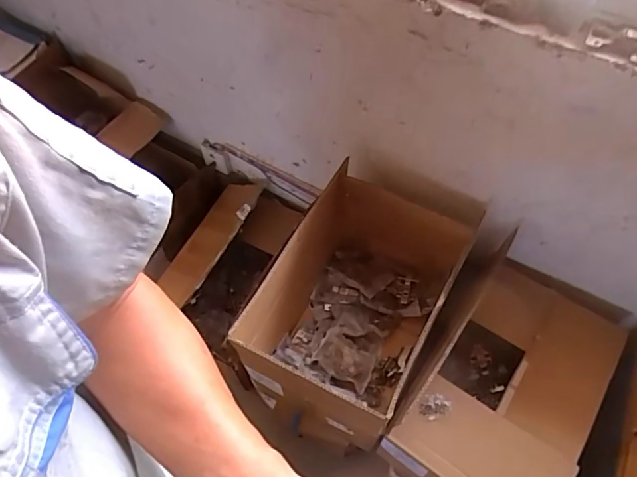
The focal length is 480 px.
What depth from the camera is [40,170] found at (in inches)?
10.26

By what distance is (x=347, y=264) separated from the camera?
4.268 feet

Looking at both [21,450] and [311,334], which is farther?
[311,334]

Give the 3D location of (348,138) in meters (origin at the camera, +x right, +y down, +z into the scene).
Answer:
(0.069, -0.229, 1.100)

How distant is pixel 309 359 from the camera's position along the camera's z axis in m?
1.16

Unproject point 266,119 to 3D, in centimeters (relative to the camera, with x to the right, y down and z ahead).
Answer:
(-13.1, -29.9, 120.4)

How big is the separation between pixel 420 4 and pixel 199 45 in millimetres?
557

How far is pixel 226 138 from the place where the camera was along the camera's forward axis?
1.36 metres

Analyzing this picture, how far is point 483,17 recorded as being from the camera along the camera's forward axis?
74.2 centimetres

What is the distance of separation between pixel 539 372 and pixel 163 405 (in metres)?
0.87

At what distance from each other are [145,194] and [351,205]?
0.82 meters

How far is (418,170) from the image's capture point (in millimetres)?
1041

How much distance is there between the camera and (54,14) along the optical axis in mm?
1381

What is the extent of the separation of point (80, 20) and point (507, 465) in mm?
1512

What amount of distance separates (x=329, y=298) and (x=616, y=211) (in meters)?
0.69

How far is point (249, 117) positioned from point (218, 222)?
1.059 feet

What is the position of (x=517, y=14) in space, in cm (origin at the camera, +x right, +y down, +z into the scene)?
(32.4, -36.7, 78.4)

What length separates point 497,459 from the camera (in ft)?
2.81

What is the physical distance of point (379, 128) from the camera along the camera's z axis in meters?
1.02

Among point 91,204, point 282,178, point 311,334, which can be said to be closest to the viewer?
point 91,204

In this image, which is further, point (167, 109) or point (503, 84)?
point (167, 109)

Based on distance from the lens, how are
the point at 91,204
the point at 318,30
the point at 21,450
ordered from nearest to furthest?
the point at 21,450, the point at 91,204, the point at 318,30

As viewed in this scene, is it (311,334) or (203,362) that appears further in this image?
(311,334)
